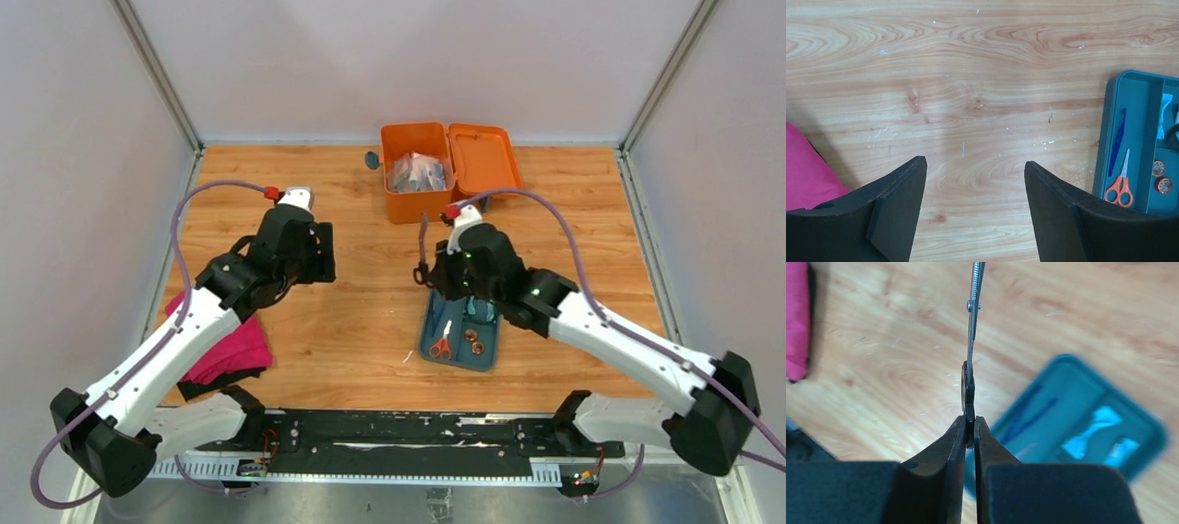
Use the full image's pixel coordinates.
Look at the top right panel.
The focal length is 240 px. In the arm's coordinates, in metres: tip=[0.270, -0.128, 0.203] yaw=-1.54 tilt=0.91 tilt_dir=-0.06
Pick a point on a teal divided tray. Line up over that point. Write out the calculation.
Teal divided tray: at (1103, 165)
Spot straight below the gripper: (961, 150)
Offset right in the image ≈ 0.211 m
Offset up in the image ≈ -0.017 m
Image right, in the arm's axes = (cos(yaw), sin(yaw)) = (cos(-1.54), sin(-1.54)) = (0.031, -1.000)
Image up, in the arm's axes = (-sin(yaw), cos(yaw)) = (1.000, 0.031)
Move = offset right · image right + offset up · image up = 0.211 · (0.031, -1.000) + (-0.017) · (1.000, 0.031) = (-0.010, -0.212) m
Target = tip + move = (0.270, -0.128) + (-0.010, -0.212) = (0.260, -0.340) m
Distance to move = √((-0.010)² + (-0.212)²) = 0.212 m
Lined up already (within 0.02 m)? 0.212 ≥ 0.02, so no
